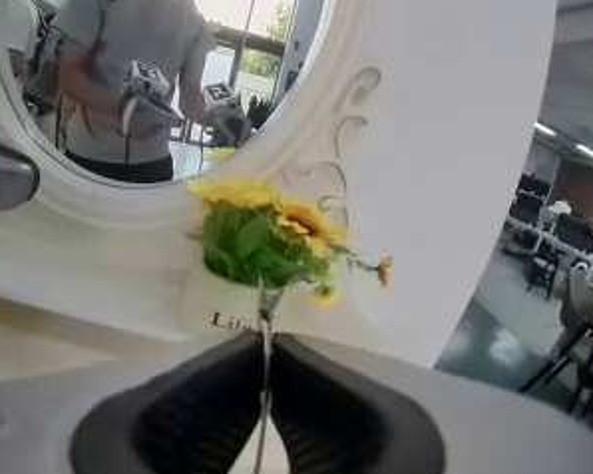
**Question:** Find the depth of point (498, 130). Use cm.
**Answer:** 43.8

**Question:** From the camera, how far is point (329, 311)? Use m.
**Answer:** 0.413

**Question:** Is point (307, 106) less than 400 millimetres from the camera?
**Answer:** Yes.

